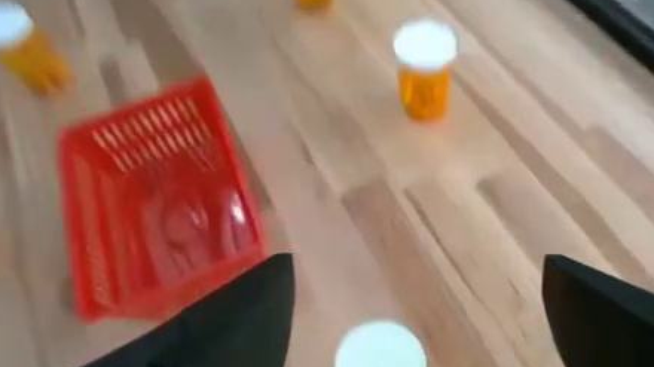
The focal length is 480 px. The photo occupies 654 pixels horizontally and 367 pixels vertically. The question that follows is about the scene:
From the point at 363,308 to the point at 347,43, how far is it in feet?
0.797

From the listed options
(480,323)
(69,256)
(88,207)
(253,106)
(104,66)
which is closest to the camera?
(480,323)

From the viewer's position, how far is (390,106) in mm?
397

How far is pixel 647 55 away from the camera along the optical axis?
1.219 feet

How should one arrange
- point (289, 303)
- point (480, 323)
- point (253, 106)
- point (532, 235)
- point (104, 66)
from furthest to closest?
point (104, 66) > point (253, 106) > point (532, 235) > point (480, 323) > point (289, 303)

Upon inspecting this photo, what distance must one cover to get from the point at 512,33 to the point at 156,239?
340 millimetres

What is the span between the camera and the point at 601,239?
30.9 centimetres

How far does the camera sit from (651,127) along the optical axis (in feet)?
1.132

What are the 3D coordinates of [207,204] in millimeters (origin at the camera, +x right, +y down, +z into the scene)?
(-88, 16, 374)

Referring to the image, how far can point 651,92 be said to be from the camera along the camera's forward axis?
14.17 inches

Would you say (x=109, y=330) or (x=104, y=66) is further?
(x=104, y=66)

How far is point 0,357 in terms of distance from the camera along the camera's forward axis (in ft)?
1.125

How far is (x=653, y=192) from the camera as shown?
1.048 feet

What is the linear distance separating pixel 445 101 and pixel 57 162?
1.053 ft

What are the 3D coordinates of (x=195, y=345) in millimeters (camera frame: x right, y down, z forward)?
(-18, 22, 67)

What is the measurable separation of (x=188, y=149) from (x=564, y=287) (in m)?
0.346

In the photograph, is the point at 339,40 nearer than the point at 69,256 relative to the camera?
No

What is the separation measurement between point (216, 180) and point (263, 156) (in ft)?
0.134

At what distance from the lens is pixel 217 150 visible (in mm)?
396

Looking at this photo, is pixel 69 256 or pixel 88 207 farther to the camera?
pixel 69 256

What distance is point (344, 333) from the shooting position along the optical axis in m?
0.310

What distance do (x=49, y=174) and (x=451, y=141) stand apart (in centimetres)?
32.5

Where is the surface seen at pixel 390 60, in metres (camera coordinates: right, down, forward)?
(0.056, -0.108, 0.422)
